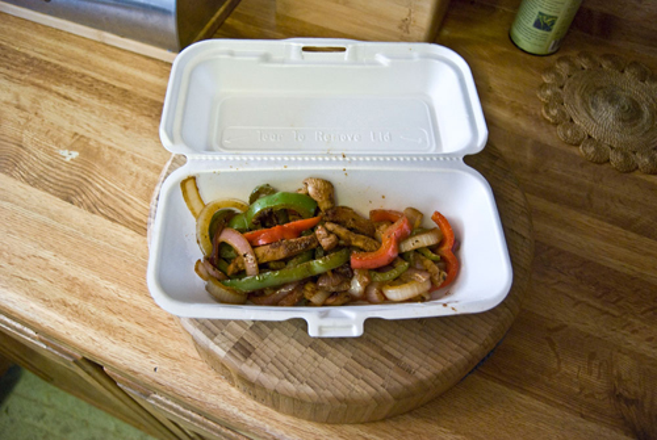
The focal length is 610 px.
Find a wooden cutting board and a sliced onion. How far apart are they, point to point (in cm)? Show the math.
Wooden cutting board: at (383, 344), depth ≈ 36.7 cm
Sliced onion: at (208, 218), depth ≈ 40.6 cm
Difference across the image ≈ 13.6 cm
Depth difference = 40.6 - 36.7 = 3.9 cm
Total distance = sqrt(difference across the image^2 + depth difference^2) = sqrt(13.6^2 + 3.9^2) = 14.1 cm
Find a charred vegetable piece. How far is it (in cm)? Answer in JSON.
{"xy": [289, 273], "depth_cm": 38.8}
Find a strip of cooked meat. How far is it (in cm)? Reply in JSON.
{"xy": [276, 251], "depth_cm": 39.7}
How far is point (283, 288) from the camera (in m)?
0.39
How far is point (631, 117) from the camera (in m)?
0.50
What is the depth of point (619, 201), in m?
0.47
